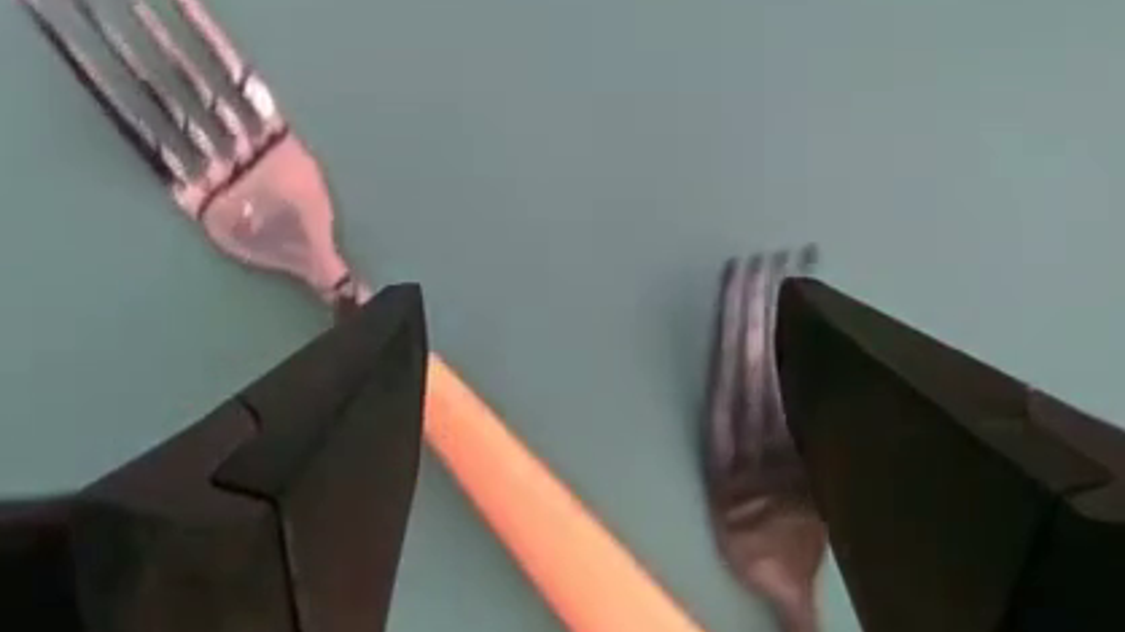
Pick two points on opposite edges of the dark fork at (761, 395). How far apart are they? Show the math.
True span ≈ 7.2 cm
Edges: (756, 253), (769, 602)
Span in pixels = sqrt((769 - 756)^2 + (602 - 253)^2) = 349 px
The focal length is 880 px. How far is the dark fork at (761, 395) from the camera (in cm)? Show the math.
Distance = focal length * true span / span in pixels = 880 * 7.2 / 349 = 18.2 cm
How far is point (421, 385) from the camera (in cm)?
10.4
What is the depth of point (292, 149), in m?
0.167
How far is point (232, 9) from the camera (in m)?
0.168
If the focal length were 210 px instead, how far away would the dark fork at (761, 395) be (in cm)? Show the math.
Distance = focal length * true span / span in pixels = 210 * 7.2 / 349 = 4.3 cm
